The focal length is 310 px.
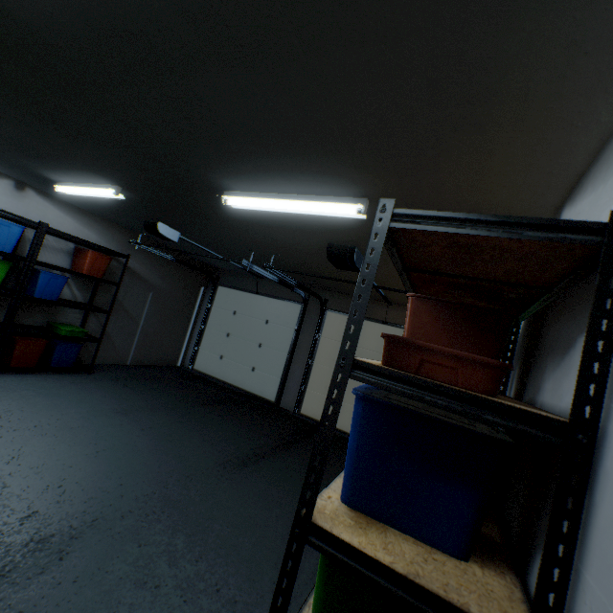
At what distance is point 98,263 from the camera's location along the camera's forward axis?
4.67 metres

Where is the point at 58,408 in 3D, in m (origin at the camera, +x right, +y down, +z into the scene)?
(-2.74, 1.13, 3.40)

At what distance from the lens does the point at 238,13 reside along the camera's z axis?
99 centimetres

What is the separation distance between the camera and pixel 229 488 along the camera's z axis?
2783 mm

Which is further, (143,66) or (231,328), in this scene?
(231,328)

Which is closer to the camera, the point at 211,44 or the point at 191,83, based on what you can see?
the point at 211,44

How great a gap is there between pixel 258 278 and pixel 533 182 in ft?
19.4

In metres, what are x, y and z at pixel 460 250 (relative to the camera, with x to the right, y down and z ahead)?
(0.55, -0.20, 1.10)

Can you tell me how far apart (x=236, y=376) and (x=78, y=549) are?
4.86 m

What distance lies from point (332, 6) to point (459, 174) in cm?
92

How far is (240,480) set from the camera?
9.73ft

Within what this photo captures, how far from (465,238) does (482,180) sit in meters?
0.71

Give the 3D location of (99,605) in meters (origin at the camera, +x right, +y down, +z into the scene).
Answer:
(-1.00, 1.45, 1.48)

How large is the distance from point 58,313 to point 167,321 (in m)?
2.03

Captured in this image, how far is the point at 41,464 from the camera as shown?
239 centimetres

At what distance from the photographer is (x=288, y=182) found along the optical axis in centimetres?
204

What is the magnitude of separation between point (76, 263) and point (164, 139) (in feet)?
12.5

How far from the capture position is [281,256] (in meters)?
4.25

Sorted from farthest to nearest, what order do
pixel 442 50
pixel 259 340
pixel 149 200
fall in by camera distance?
pixel 259 340 → pixel 149 200 → pixel 442 50

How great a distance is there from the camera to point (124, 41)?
1239mm

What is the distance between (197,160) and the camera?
2.09 m

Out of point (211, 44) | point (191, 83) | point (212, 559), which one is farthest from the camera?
point (212, 559)

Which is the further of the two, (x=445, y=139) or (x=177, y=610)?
(x=177, y=610)
